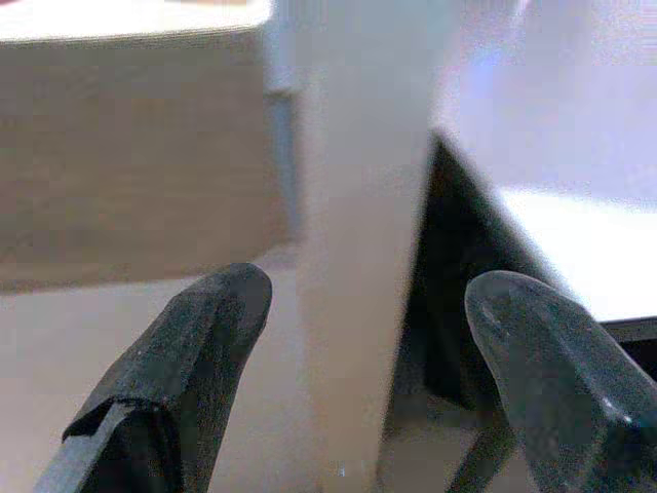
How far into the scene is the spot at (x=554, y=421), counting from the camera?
about 6.9 cm
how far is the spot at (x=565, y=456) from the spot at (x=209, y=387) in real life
about 5.8 cm
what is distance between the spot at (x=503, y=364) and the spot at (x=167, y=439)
about 6.5 cm
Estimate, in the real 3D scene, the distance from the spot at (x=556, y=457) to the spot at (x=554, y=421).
about 0.6 cm
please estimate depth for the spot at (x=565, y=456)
about 6.7 cm
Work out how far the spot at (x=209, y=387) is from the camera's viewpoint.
about 6.8 cm
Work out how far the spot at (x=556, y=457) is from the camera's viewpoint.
about 6.9 cm
